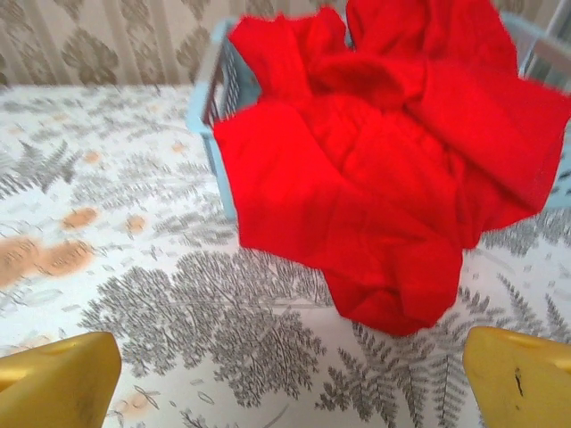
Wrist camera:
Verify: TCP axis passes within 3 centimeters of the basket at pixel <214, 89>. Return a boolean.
False
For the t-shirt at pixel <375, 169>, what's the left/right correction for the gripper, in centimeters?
Looks like 4.7 centimeters to the right.
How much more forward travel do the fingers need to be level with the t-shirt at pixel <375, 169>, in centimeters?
It's 11.1 centimeters.
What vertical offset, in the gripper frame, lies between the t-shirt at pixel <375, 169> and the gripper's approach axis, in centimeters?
Approximately 1.3 centimeters up.
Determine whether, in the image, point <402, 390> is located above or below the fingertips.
Point <402, 390> appears below the fingertips in the image.
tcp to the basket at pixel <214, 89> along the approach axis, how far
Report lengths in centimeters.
19.5 centimeters along the approach axis.
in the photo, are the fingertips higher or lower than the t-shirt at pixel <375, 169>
The fingertips are lower in the photo.
